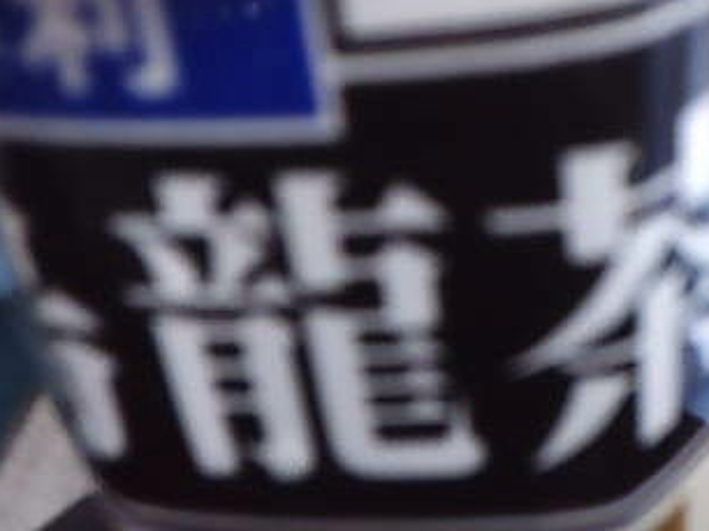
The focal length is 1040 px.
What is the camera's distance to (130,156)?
0.043 m

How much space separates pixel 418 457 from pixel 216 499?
0.011m

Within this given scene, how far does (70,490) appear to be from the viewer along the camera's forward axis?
0.805 ft

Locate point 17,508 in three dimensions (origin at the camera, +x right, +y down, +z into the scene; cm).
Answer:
(-7.2, 5.2, 24.2)

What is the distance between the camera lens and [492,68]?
41 millimetres

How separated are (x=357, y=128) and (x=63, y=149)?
1.3 centimetres

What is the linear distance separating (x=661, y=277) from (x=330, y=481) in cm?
1.8

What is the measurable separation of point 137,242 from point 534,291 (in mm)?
17

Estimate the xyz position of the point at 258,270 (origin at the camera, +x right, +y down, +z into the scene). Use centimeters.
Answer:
(-0.4, 0.0, 4.4)

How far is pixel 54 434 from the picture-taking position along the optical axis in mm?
249

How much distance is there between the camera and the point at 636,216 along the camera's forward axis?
45 millimetres

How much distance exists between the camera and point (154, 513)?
0.179ft

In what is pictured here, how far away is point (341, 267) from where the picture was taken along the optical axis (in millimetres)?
43

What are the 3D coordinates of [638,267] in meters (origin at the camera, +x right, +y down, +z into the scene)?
(0.013, 0.000, 0.046)

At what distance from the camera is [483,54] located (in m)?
0.041

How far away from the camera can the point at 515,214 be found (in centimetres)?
4.2

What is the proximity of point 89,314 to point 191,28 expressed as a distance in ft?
0.049

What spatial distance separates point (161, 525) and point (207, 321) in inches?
0.55
